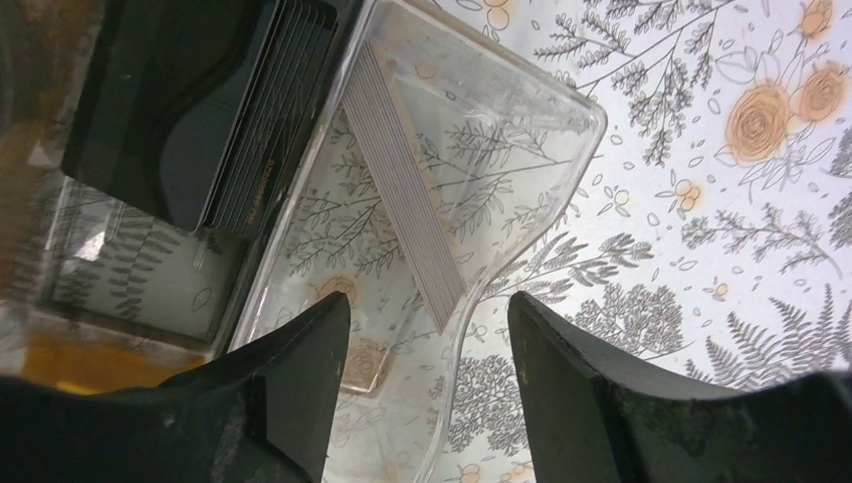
**Is the floral cloth @ (702,231) positioned to the left or right of the gripper in this frame?**
Right.

**Distance the end effector must still advance to draw level with the floral cloth @ (702,231)?**
75 mm.

